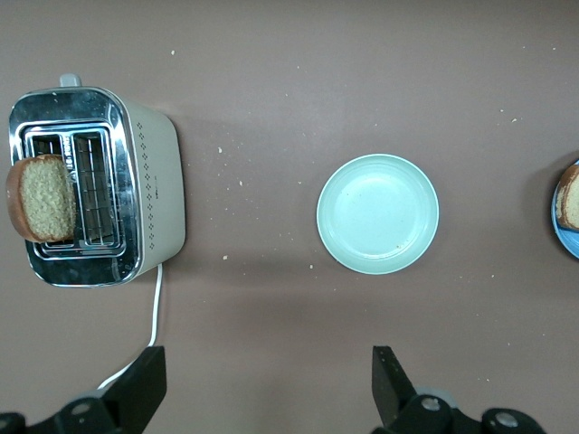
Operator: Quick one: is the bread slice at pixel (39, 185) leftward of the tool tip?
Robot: Yes
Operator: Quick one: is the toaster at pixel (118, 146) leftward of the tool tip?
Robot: Yes
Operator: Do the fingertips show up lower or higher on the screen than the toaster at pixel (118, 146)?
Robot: Lower
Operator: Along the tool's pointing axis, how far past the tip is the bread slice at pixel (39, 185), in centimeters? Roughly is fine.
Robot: Roughly 25 centimeters
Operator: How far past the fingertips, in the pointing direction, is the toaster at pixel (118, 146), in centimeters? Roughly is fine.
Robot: Roughly 27 centimeters
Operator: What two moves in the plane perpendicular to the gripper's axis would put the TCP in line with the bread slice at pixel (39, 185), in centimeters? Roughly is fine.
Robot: 29 centimeters to the left, 8 centimeters up
